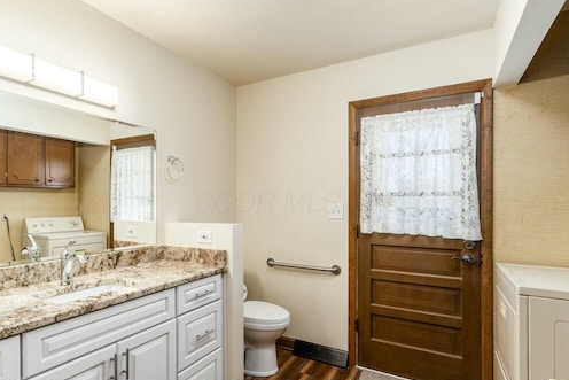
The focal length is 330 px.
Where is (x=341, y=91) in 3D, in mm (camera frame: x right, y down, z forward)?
(447, -786, 2743)

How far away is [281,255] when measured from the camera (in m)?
2.95

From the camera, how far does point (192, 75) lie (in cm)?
269

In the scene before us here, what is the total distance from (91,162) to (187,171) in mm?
777

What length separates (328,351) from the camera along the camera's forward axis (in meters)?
2.67

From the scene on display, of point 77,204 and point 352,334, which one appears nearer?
point 77,204

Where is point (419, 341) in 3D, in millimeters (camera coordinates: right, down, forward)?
(960, 1090, 2422)

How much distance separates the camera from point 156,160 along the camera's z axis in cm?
232

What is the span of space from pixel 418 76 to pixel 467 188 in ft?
2.85

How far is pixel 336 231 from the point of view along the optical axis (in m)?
2.71

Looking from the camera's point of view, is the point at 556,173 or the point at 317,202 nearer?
the point at 556,173

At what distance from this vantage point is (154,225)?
2271 millimetres

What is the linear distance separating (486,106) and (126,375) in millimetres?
2559

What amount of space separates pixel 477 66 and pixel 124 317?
2575mm

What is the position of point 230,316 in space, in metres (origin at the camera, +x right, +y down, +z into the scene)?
(-0.35, 0.81, 2.10)

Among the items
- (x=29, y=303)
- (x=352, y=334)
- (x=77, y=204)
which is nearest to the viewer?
(x=29, y=303)

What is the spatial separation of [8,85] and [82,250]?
929 mm

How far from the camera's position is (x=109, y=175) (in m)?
2.04

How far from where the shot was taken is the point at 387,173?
2.52 metres

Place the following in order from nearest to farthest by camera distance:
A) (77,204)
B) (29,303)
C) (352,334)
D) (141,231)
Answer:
(29,303) → (77,204) → (141,231) → (352,334)

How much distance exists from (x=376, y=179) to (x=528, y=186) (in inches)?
35.5

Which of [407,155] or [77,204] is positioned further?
[407,155]

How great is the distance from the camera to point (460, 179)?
2299 millimetres
